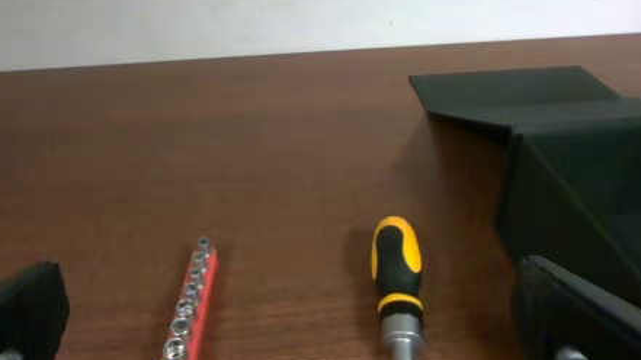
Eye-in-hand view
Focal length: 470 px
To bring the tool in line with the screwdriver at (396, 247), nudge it right.
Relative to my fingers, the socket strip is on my left.
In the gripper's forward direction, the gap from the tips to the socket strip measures 105 millimeters.
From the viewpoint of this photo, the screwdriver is 288 millimeters away.
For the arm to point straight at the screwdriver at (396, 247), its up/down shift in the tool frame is 126 millimeters down.
